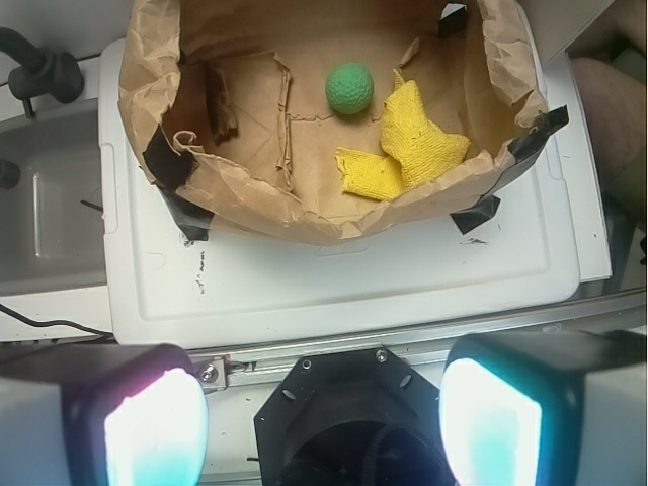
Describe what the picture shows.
A gripper with two brightly glowing fingers faces a white surface beside a sink, where an open brown paper container patched with black tape holds a green ball and a yellow cloth.
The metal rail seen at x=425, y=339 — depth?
0.276 m
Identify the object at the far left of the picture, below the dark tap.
It is a grey sink basin.
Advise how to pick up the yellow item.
Pinch a raised fold and lift gently.
